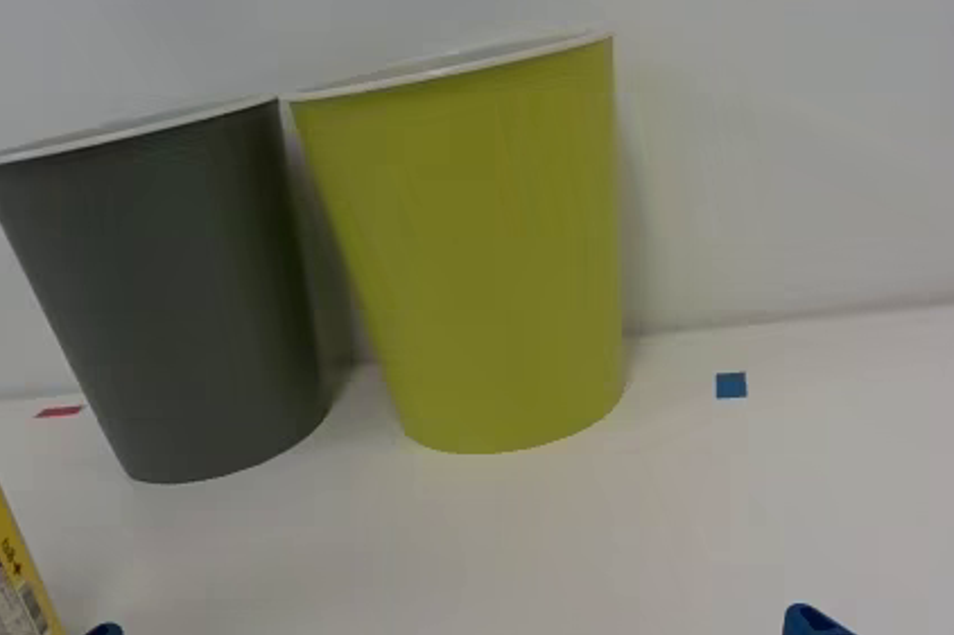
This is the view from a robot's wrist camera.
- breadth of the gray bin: 6.6 inches.
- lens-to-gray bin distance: 21.2 inches.
